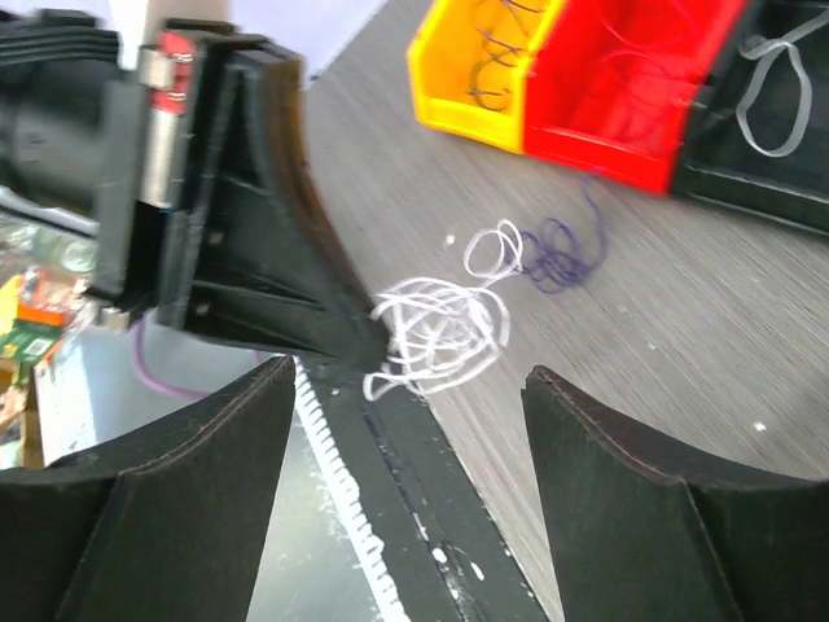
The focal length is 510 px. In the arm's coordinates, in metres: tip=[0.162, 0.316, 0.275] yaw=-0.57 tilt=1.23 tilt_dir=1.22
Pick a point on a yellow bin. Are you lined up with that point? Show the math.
Yellow bin: at (473, 51)
Going straight down, the gripper lands at: (600, 428)
Offset right in the image ~ -0.079 m
Offset up in the image ~ 0.352 m
Image right, in the arm's axes = (cos(yaw), sin(yaw)) = (cos(-0.57), sin(-0.57)) = (0.842, -0.540)
Image up, in the arm's axes = (-sin(yaw), cos(yaw)) = (0.540, 0.842)
Move = offset right * image right + offset up * image up = -0.079 * (0.842, -0.540) + 0.352 * (0.540, 0.842) = (0.124, 0.339) m
New position = tip + move = (0.162, 0.316) + (0.124, 0.339) = (0.286, 0.655) m
Distance to move = sqrt(0.124**2 + 0.339**2) = 0.361 m
Lined up (within 0.02 m)? 0.361 >= 0.02, so no
